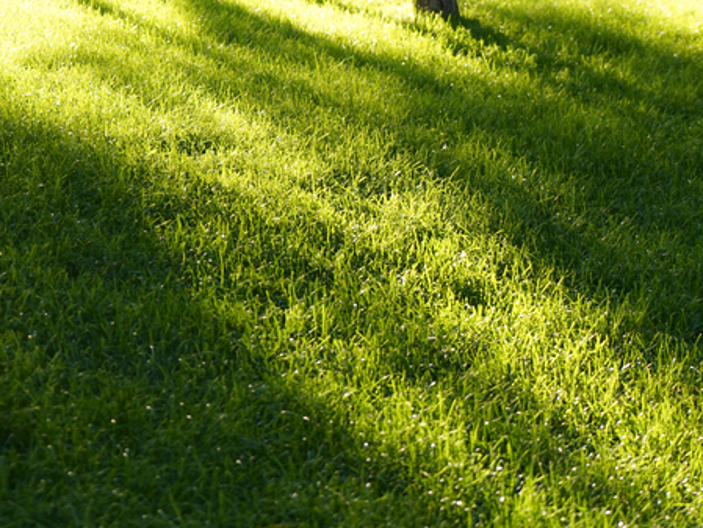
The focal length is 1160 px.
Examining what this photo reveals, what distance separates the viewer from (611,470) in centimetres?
359

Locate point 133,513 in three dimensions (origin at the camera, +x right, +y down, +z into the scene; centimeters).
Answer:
(-61, 69, 333)

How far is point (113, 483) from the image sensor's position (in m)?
3.44

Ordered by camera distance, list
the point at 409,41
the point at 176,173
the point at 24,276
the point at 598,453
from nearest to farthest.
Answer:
1. the point at 598,453
2. the point at 24,276
3. the point at 176,173
4. the point at 409,41

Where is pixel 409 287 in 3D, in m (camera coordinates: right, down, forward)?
(0.23, 0.09, 4.60)

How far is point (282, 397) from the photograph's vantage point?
3.87 meters

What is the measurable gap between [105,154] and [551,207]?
82.1 inches

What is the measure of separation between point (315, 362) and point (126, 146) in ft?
6.55

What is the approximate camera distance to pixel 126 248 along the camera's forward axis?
4.75m

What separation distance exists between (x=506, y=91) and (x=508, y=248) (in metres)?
2.12

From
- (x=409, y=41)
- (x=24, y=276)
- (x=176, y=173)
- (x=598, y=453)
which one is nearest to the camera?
(x=598, y=453)

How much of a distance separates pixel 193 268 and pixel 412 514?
164 centimetres

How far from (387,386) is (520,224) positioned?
4.75ft

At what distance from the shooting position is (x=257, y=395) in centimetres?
387

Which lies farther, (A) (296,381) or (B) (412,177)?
(B) (412,177)

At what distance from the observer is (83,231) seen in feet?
15.8

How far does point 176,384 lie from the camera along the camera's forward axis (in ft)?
12.9

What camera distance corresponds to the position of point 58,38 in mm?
7188

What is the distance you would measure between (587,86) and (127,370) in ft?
13.0

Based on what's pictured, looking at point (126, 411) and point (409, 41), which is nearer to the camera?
point (126, 411)

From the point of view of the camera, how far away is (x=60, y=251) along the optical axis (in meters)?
4.64

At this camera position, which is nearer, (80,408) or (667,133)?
(80,408)

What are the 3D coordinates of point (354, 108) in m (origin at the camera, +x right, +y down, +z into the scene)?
(0.02, -0.86, 6.39)
